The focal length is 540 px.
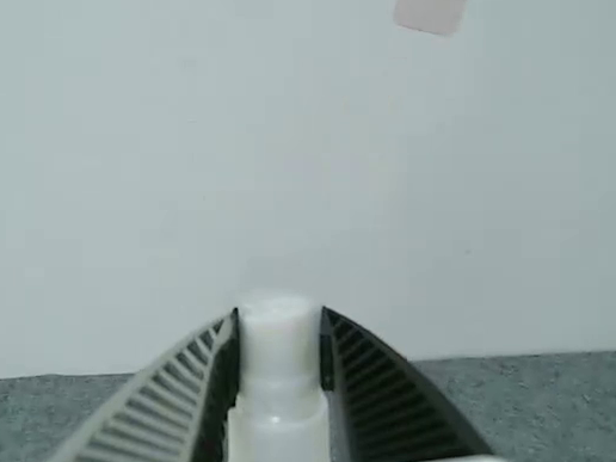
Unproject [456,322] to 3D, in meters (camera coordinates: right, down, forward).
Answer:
(0.160, 0.099, 0.580)

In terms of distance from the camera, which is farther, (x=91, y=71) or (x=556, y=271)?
(x=556, y=271)

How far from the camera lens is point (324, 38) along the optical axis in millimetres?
411

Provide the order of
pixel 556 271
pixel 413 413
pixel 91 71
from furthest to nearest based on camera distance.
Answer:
pixel 556 271 → pixel 91 71 → pixel 413 413

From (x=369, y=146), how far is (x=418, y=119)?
4.6 centimetres

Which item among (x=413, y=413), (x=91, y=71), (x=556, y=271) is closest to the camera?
(x=413, y=413)

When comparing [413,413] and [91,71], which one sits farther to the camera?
[91,71]

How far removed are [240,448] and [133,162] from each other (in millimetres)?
344

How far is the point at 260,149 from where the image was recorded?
447 millimetres

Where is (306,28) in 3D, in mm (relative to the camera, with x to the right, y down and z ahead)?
(-1, -152, 404)

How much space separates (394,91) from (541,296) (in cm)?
28.7

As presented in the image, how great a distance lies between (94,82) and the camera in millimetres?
399

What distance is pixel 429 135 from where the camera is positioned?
464 mm

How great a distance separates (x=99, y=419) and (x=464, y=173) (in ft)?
1.460

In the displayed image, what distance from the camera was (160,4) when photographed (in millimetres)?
379

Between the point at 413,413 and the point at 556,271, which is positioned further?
the point at 556,271

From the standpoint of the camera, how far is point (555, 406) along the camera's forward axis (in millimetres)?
525

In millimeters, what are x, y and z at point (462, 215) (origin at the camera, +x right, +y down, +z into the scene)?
(146, -15, 508)

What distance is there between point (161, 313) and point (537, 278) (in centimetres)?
38.3

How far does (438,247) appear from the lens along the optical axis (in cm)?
52.5

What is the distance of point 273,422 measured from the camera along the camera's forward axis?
5.11 inches

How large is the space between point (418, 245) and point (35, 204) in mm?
341

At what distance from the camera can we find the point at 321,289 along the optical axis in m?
0.532
